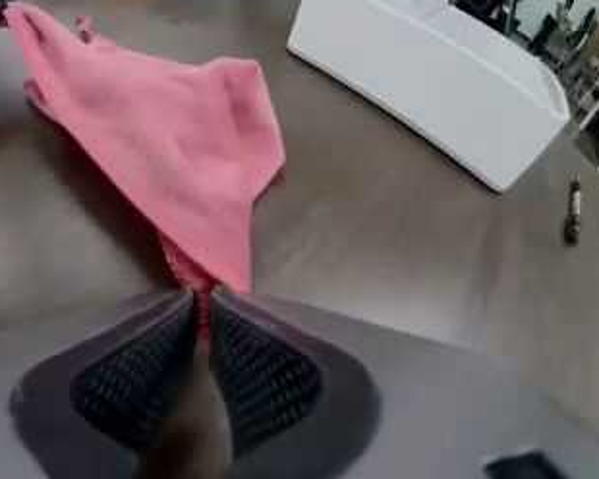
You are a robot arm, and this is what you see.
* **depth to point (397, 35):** 21cm
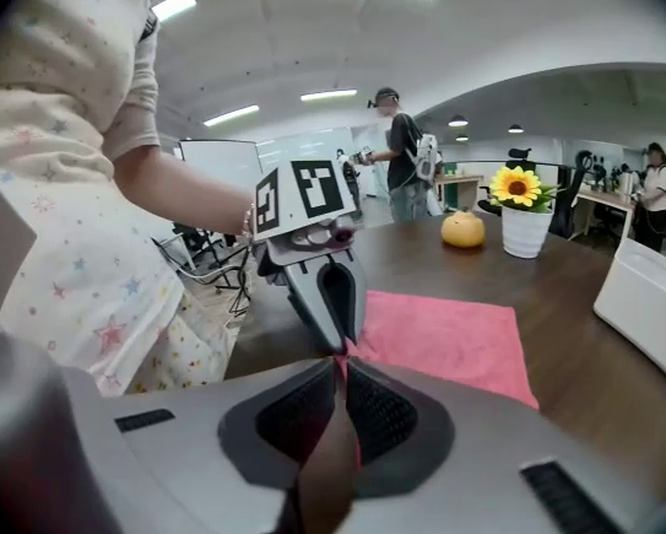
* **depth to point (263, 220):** 17cm
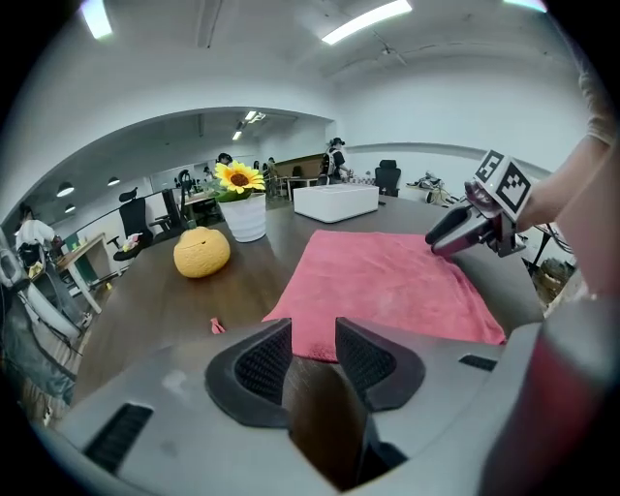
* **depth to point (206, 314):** 15cm
